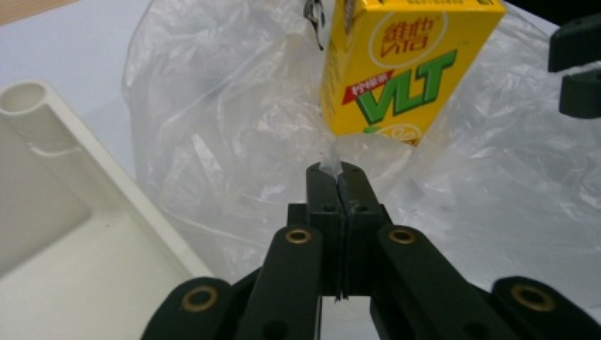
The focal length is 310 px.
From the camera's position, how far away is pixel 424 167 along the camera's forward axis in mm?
199

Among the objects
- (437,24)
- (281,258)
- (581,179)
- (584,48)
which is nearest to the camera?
(281,258)

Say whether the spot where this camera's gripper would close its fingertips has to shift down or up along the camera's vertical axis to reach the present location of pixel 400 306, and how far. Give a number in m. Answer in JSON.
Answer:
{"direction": "down", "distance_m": 0.020}

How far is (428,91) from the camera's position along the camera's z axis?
0.163 m

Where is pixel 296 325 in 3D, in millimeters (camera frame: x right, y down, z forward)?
(-1, 25, 49)

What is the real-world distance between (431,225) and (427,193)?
2.1 centimetres

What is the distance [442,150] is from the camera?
205 millimetres

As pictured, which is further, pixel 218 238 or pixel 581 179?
pixel 581 179

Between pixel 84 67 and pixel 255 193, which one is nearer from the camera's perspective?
pixel 255 193

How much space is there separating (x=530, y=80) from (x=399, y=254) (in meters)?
0.242

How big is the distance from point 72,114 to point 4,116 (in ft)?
0.085

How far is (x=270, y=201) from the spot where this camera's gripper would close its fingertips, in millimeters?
74

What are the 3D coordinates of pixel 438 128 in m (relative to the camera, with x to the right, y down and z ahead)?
(0.095, -0.029, 0.212)

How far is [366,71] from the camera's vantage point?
144 millimetres

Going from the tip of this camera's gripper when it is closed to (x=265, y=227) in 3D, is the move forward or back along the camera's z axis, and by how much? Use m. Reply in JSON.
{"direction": "forward", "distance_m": 0.060}

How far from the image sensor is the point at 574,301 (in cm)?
16.3

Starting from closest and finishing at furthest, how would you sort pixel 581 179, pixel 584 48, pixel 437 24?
pixel 437 24
pixel 584 48
pixel 581 179

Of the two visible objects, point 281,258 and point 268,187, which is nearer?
point 281,258

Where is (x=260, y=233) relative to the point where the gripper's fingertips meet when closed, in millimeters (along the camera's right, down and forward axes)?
(-32, 28, 58)

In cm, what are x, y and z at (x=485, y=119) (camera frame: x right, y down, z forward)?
(13.1, -3.6, 21.8)

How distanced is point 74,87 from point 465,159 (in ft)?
0.923

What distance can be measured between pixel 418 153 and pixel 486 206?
52 mm

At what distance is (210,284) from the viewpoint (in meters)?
0.060

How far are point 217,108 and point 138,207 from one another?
0.121 metres

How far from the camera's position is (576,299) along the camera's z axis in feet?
0.537

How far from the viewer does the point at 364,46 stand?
0.132 meters

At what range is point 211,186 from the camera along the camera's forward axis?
0.183 metres
